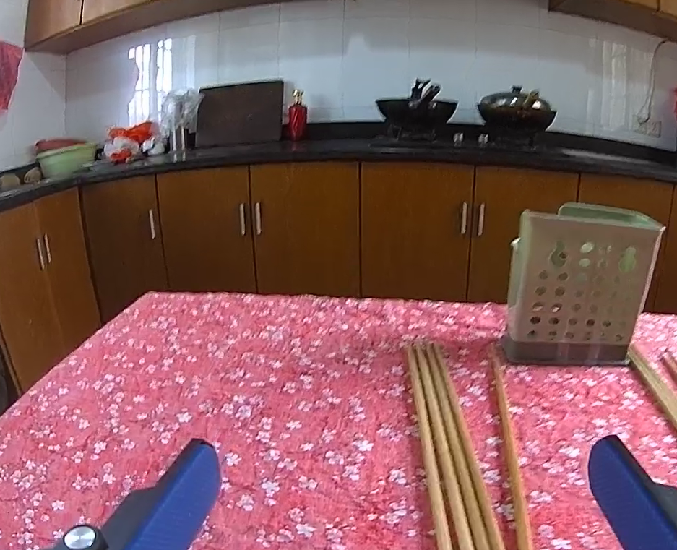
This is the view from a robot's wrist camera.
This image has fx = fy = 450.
Operator: Who's closer to the camera, the point at column 407, row 506 or the point at column 417, row 413?
Robot: The point at column 407, row 506.
Operator: Please report the distance between the lens and the point at column 468, row 442. Measure in millimetres.
Robot: About 280 mm.
Operator: The point at column 563, row 314 and the point at column 467, row 461: which of them is farther from the lens?
Robot: The point at column 563, row 314.
Operator: Need to know the nearer one: the point at column 126, row 97 or the point at column 343, row 455.
Robot: The point at column 343, row 455.
